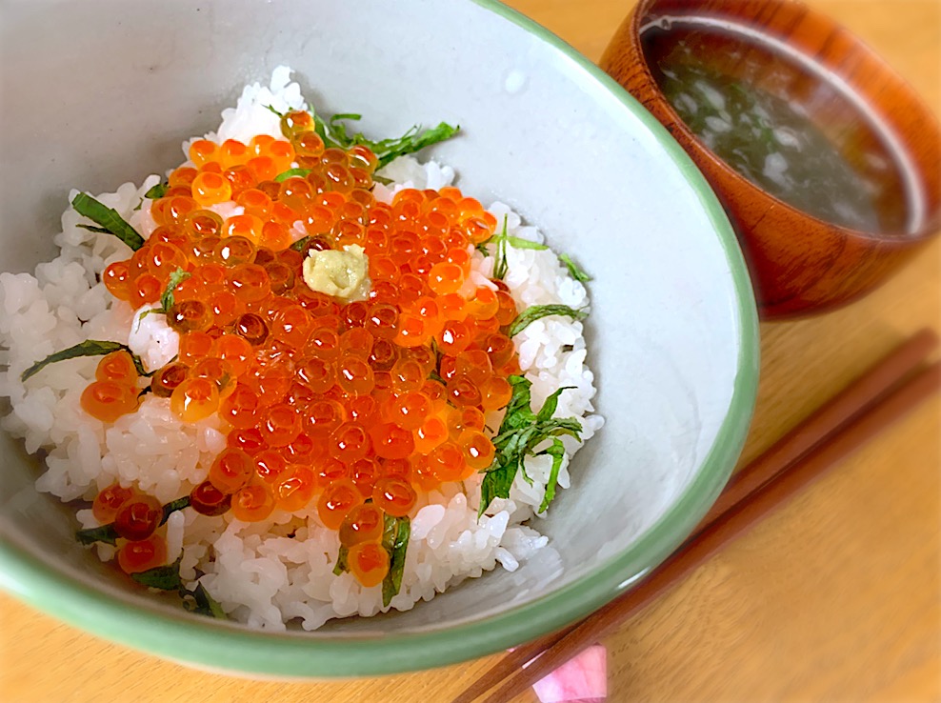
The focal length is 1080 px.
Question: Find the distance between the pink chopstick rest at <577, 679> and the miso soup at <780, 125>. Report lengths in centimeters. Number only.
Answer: 17.4

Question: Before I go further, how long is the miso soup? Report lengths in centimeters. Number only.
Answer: 9.5

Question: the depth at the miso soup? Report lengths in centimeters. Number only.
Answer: 31.9

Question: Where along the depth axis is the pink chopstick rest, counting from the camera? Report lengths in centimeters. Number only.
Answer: 24.1

